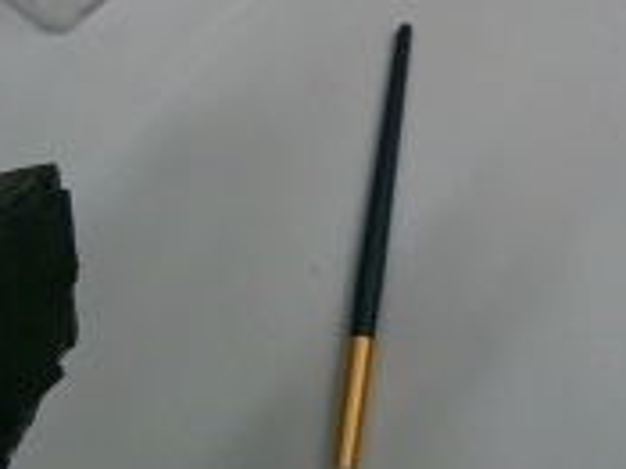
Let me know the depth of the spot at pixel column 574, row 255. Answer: 238 millimeters
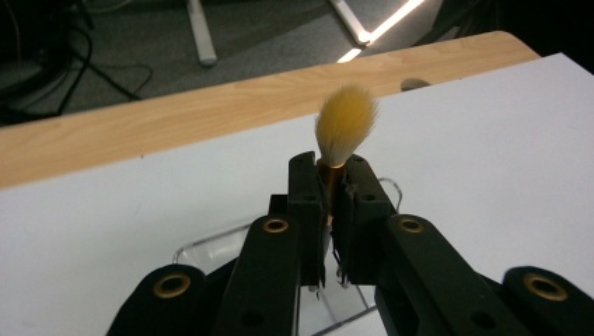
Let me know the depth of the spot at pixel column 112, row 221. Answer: 257 millimeters
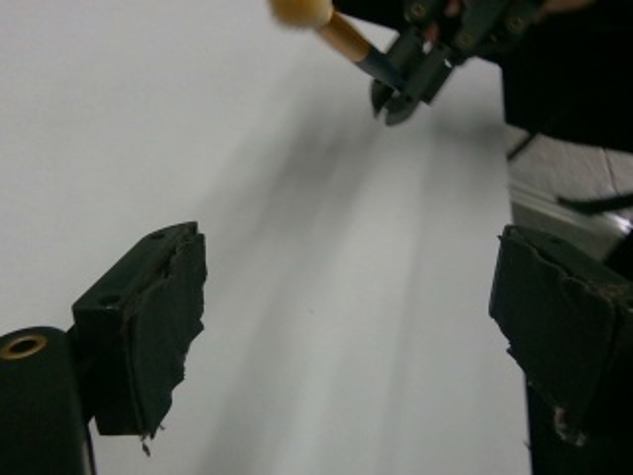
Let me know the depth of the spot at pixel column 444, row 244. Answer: 300 millimeters
